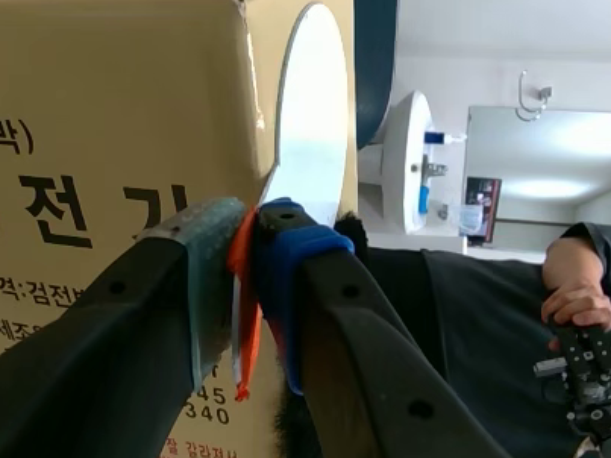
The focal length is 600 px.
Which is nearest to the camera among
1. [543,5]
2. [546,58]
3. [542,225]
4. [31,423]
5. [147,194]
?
[31,423]

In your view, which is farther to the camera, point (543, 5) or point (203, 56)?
point (543, 5)

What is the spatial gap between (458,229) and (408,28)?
0.83 m

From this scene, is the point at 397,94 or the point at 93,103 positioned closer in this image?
the point at 93,103

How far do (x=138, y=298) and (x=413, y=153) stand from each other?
226.3 centimetres

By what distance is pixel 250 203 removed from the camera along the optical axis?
4.96 inches

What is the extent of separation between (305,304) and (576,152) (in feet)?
9.15

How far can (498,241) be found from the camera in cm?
284.9

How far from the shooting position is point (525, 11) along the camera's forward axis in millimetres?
2036

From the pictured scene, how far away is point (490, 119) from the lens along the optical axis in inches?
98.74

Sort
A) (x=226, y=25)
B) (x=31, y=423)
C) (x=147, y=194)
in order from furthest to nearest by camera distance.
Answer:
(x=147, y=194) > (x=226, y=25) > (x=31, y=423)

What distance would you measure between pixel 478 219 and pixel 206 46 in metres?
2.63

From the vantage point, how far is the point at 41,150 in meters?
0.13

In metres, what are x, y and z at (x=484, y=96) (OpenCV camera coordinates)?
(0.750, -0.558, 2.460)

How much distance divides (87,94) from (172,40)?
24 millimetres

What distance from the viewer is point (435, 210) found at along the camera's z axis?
2.46 meters

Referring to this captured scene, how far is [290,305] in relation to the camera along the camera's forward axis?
0.10m

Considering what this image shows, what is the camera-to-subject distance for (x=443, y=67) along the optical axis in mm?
2507

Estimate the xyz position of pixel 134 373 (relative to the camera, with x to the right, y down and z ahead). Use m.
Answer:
(-0.023, 0.019, 0.080)

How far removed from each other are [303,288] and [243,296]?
0.76 inches

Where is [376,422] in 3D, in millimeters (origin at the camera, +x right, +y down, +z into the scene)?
(8, 20, 63)

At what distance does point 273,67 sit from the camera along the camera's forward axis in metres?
0.12

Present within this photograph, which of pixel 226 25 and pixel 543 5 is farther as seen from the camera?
pixel 543 5
